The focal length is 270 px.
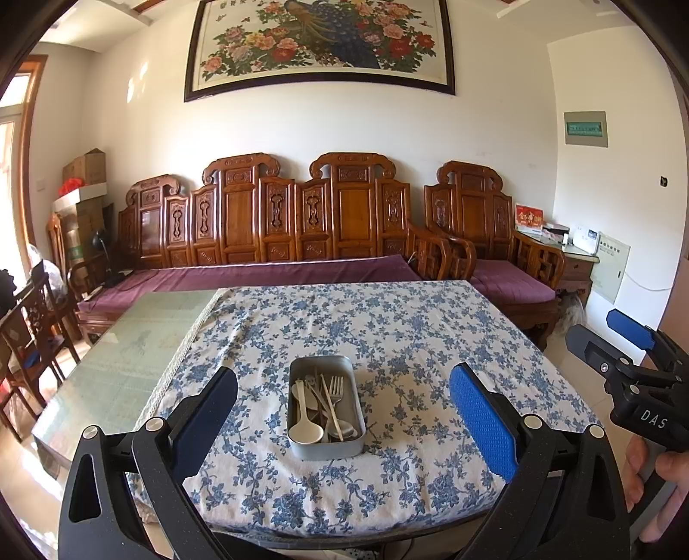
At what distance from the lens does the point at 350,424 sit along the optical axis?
413mm

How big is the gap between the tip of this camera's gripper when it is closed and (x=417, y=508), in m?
0.330

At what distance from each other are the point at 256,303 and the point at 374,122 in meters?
1.312

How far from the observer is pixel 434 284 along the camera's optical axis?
97.6 cm

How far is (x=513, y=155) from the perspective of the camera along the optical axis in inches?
57.86

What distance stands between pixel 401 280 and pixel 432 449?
980 millimetres

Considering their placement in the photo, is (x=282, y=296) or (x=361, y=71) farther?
(x=361, y=71)

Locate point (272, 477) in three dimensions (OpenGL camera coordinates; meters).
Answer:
(-0.111, -0.287, -0.329)

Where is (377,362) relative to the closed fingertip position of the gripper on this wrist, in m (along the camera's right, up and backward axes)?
(0.076, -0.123, -0.461)

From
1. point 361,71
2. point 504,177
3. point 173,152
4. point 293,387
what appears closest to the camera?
point 293,387

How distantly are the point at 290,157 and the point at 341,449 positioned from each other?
1.569 m

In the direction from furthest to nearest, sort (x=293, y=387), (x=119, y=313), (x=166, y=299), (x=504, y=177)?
(x=504, y=177) > (x=119, y=313) > (x=166, y=299) > (x=293, y=387)

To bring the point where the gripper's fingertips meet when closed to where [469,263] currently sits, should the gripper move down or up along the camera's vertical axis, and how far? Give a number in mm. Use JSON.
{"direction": "up", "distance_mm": 165}

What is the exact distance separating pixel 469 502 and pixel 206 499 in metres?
0.399

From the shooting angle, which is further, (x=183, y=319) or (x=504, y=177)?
(x=504, y=177)

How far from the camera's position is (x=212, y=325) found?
0.712m

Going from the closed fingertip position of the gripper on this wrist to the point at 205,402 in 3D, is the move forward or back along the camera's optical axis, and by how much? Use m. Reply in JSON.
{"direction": "back", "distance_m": 0.047}

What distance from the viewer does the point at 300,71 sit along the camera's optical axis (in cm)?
119.6

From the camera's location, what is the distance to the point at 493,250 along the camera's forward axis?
5.294 feet

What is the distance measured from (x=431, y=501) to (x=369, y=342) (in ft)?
1.378

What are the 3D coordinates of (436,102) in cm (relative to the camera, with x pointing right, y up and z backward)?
(60.2, 124.9, -132.8)

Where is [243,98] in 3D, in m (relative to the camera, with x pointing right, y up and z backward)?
(-0.639, 1.229, -1.250)

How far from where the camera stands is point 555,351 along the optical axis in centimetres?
126.5

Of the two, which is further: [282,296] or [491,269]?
[491,269]

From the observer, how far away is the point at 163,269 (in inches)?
58.12

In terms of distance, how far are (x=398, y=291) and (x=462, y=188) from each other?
3.551 feet

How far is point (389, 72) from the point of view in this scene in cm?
122.2
